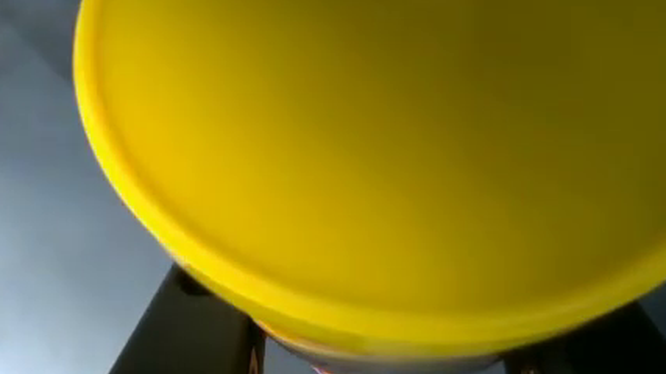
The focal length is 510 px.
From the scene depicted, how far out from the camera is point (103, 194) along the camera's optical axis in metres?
0.291

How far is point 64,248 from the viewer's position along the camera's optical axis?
28.0 cm

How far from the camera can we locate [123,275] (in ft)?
0.887

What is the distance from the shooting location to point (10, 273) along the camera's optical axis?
0.277m

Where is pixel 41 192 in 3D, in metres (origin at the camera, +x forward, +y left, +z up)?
(0.296, 0.168, -0.003)

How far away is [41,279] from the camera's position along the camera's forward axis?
0.898ft

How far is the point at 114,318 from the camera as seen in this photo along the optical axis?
26.1 cm

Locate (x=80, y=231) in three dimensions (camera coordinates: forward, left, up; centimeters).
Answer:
(28.3, 13.9, -2.4)

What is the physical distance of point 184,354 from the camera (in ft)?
0.254

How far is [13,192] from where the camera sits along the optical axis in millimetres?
297

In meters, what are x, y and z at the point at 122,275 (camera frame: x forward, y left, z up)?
(0.270, 0.110, -0.046)

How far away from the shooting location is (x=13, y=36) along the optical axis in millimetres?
346
